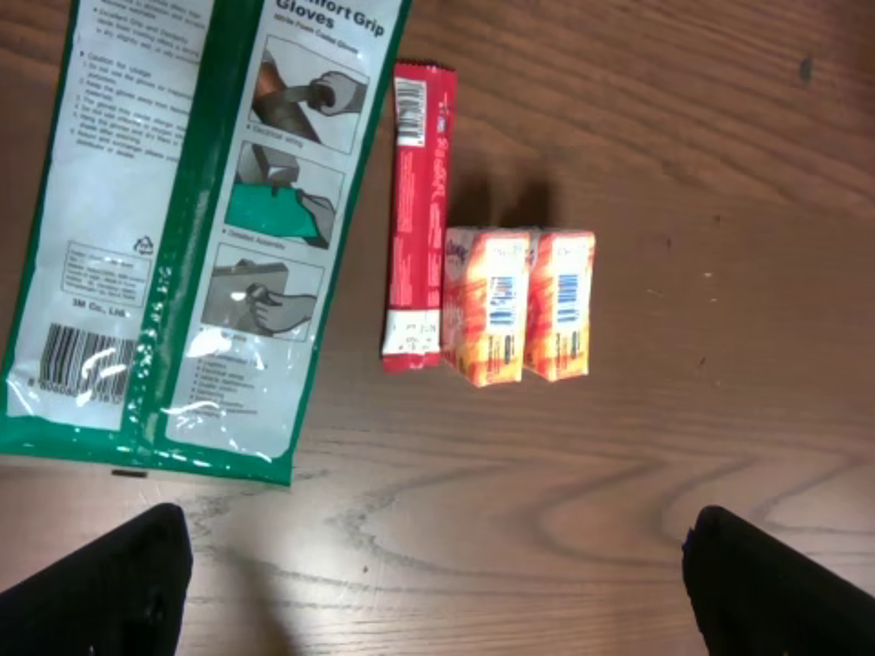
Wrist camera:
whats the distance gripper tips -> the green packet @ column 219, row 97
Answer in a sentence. The distance from the fingertips to the green packet is 23.4 cm.
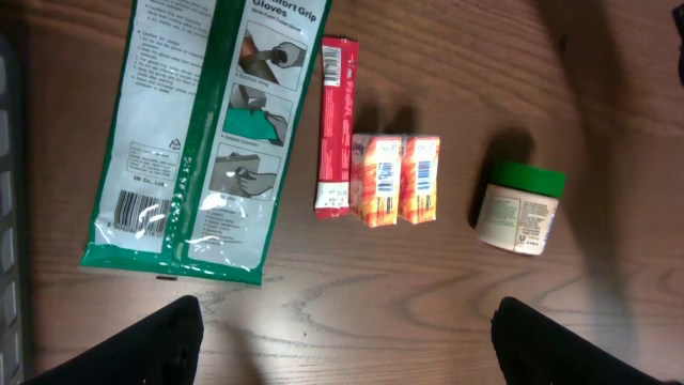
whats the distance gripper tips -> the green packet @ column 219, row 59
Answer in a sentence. The distance from the fingertips to the green packet is 23.3 cm.
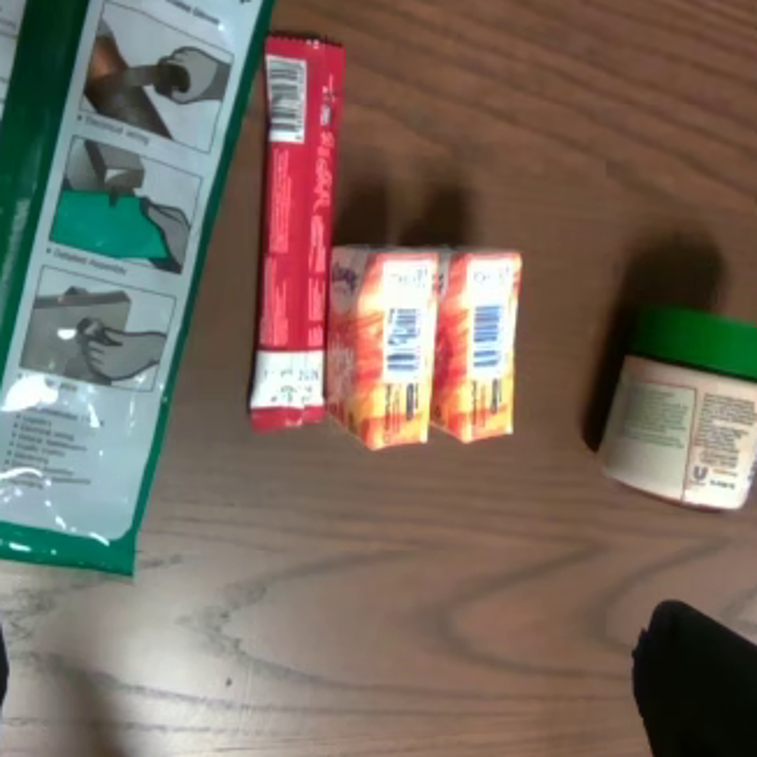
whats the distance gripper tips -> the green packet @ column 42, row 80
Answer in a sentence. The distance from the fingertips to the green packet is 23.3 cm.
